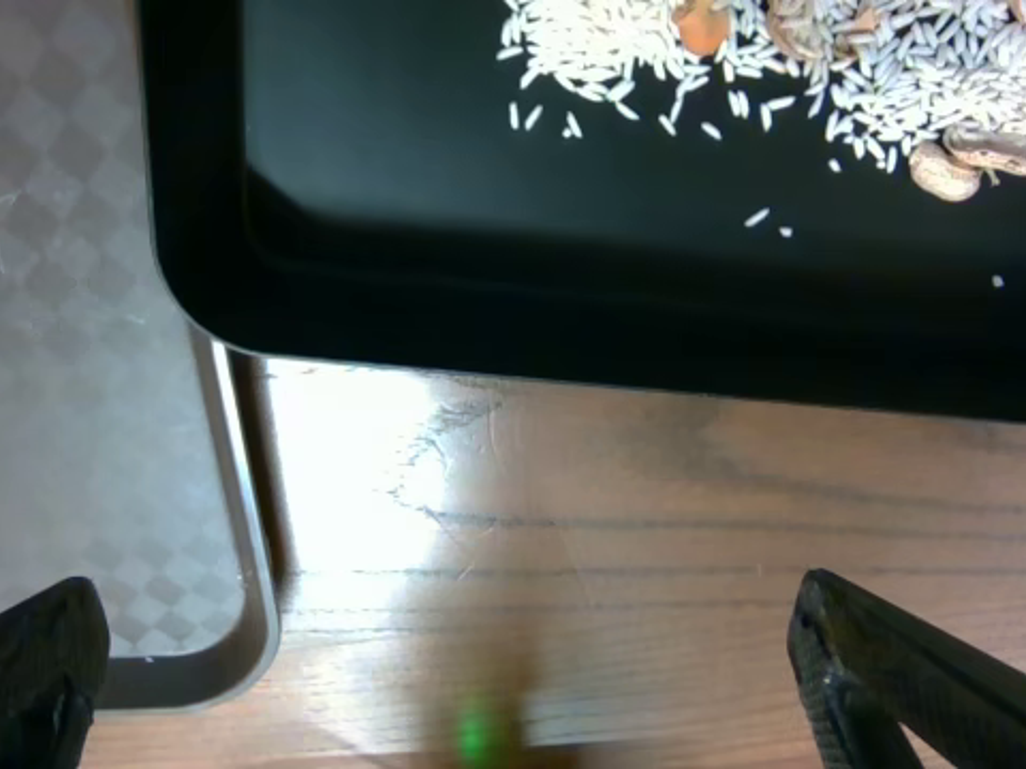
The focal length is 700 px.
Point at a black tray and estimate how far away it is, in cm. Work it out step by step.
Pixel: (390, 233)
Opposite edges: (616, 382), (644, 76)
Apparent span = √((644 − 616)² + (382 − 76)²) = 307 px
Real span ≈ 7.7 cm
Depth = focal length × real span / apparent span = 700 × 7.7 / 307 = 17.6 cm
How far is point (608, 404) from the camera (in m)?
0.218
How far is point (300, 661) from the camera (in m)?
0.266
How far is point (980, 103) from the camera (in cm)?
17.0
